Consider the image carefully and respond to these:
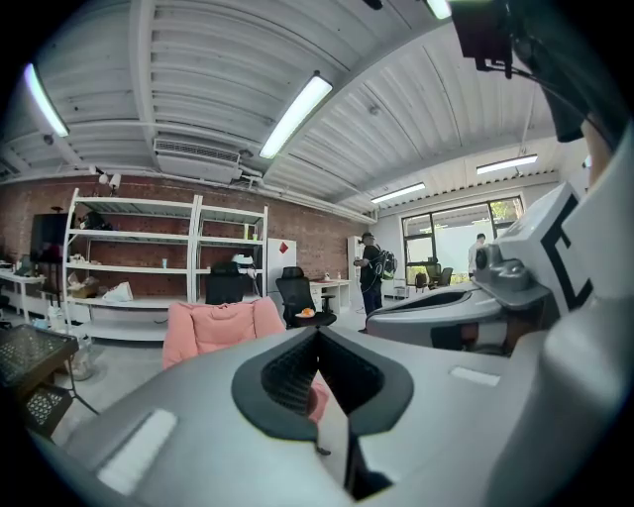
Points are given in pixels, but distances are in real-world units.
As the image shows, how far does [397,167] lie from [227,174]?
300.1 centimetres

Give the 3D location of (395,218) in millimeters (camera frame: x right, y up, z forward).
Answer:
(2533, 1106, 4325)

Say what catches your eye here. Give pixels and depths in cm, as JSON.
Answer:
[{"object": "armchair", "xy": [214, 328], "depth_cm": 68.5}]

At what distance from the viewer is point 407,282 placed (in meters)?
4.189

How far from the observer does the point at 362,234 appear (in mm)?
4779

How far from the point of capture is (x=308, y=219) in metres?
3.498

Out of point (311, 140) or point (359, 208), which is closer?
point (311, 140)

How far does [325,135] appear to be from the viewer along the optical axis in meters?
1.760

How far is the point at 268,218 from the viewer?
9.509 ft

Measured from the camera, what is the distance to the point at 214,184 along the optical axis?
2161mm

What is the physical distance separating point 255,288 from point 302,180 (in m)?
2.350

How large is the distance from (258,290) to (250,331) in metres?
1.698

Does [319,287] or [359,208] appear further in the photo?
[359,208]

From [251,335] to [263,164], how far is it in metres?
2.658

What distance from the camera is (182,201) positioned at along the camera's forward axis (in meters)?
1.939

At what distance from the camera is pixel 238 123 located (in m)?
1.424

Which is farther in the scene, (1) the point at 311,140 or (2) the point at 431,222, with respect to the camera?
(2) the point at 431,222

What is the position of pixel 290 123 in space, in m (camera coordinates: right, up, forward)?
(-0.248, 1.316, 1.219)
